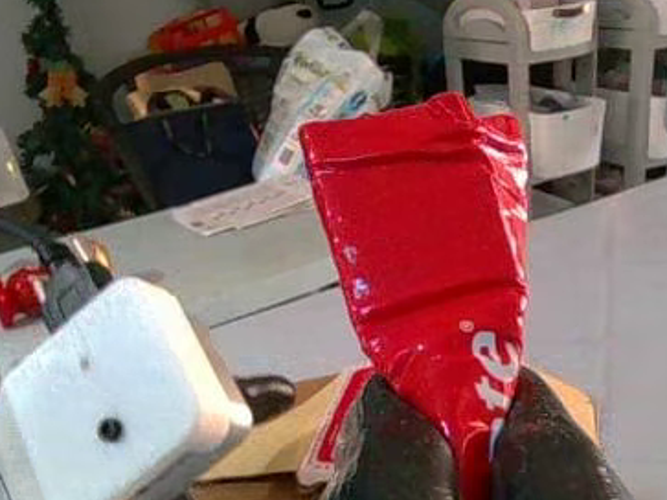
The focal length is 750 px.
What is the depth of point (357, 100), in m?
1.663
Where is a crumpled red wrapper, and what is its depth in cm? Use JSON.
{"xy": [421, 228], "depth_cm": 9.3}
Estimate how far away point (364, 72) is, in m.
1.650
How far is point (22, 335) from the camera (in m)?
1.090
